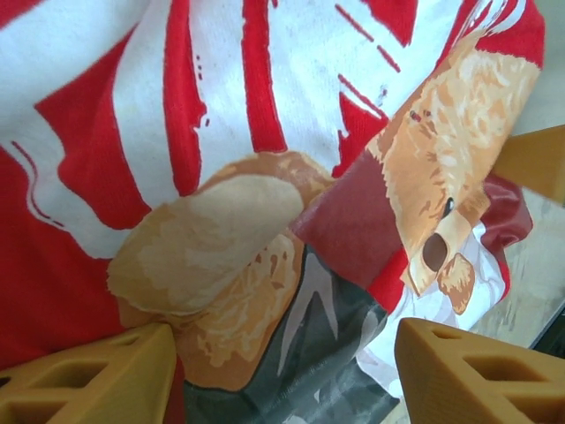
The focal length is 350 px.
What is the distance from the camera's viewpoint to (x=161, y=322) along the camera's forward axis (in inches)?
3.47

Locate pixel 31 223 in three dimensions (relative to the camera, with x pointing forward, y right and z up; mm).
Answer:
(64, -47, -3)

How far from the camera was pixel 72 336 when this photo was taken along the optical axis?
0.247 ft

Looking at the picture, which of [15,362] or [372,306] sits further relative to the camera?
[372,306]

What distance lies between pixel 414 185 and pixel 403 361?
4.9 cm

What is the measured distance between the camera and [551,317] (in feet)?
1.099

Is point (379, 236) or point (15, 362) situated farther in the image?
point (379, 236)

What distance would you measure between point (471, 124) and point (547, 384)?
0.080 m

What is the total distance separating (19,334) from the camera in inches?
2.70

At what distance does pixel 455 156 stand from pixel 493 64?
3.3cm

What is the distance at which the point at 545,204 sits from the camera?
0.924ft

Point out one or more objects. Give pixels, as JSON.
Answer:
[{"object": "printed cloth", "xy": [222, 239]}]

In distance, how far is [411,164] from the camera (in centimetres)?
10.1

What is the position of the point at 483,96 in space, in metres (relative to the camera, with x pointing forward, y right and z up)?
(0.111, 0.067, 0.037)

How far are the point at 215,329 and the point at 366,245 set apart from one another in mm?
46

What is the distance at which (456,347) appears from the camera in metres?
0.073

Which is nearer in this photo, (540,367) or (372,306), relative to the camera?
(540,367)

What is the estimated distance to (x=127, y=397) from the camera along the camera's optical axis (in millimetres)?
68
